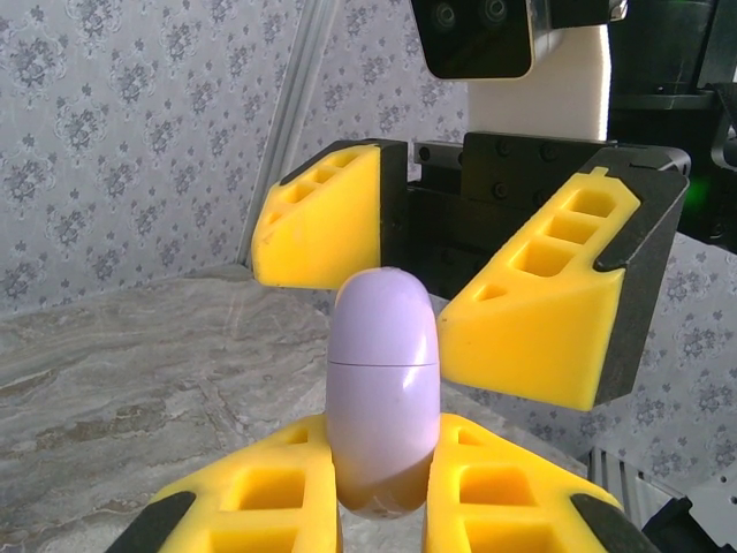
Of the surface at (508, 475) and the surface at (682, 75), the one sitting further away is the surface at (682, 75).
As far as I can tell, the closed lilac oval plastic case seen at (382, 381) is 7.3cm from the camera.
The actual distance between the closed lilac oval plastic case seen at (382, 381) and the surface at (682, 75) is close to 20.6cm.
Relative to the camera, the surface at (388, 248) sits at a depth of 18.3cm.
From the surface at (508, 475) to the surface at (127, 498) it is 43.1cm.
Relative to the camera, the surface at (127, 498) sits at a depth of 39.1cm.
Between the surface at (696, 415) and the surface at (310, 52), the one that lies farther from the camera is the surface at (310, 52).
